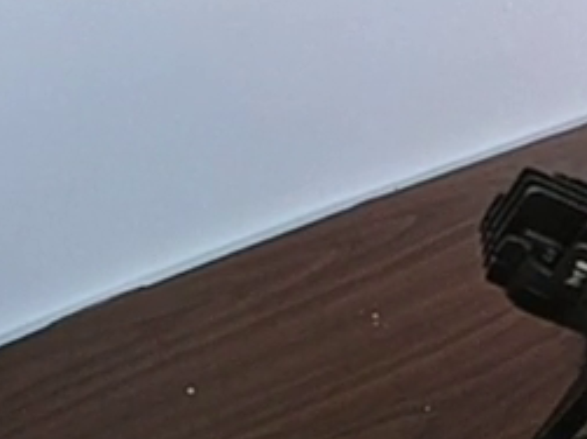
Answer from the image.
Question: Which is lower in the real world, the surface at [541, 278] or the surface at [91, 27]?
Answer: surface at [91, 27]

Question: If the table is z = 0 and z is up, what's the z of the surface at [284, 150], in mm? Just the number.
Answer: 59

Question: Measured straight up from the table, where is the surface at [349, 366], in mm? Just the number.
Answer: 0

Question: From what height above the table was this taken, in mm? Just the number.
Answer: 343

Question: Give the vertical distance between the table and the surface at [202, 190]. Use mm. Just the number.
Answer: 47

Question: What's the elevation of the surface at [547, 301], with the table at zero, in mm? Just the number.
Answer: 241

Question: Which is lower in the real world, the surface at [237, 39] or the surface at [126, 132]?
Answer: surface at [126, 132]

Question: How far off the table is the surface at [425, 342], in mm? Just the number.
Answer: 0

